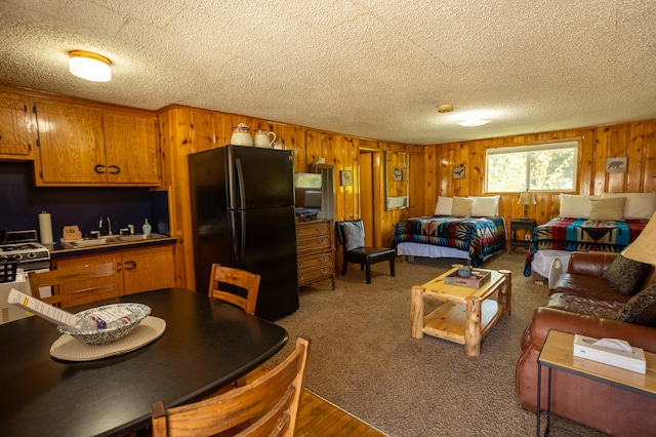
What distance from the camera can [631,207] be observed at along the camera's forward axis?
4672 millimetres

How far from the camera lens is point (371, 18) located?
1723 millimetres

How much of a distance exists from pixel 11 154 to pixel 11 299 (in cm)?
241

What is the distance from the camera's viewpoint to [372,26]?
180 cm

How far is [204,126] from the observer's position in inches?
135

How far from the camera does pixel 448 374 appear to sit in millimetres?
2184

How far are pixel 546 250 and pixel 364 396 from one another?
3380mm

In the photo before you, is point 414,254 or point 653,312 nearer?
point 653,312

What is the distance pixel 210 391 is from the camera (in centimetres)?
89

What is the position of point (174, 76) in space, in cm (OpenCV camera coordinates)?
(-118, -109, 247)

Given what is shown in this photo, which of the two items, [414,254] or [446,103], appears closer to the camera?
[446,103]

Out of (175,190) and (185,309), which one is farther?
(175,190)

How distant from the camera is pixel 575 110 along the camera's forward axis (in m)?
3.94

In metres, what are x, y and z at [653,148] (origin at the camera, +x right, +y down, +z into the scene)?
(4.82, -1.04, 4.78)

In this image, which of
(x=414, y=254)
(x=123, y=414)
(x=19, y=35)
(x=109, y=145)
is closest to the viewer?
(x=123, y=414)

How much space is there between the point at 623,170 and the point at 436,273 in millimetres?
3406

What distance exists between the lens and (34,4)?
1522mm

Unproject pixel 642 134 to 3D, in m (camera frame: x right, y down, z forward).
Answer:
(4.72, -1.26, 4.85)

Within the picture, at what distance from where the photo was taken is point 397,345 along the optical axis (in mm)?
2609

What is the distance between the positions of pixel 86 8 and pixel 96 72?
62 centimetres

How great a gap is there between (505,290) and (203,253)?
2966 mm

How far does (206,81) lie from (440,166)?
18.2ft

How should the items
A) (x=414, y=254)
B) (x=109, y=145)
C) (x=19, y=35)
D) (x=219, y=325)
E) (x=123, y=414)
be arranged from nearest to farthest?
1. (x=123, y=414)
2. (x=219, y=325)
3. (x=19, y=35)
4. (x=109, y=145)
5. (x=414, y=254)
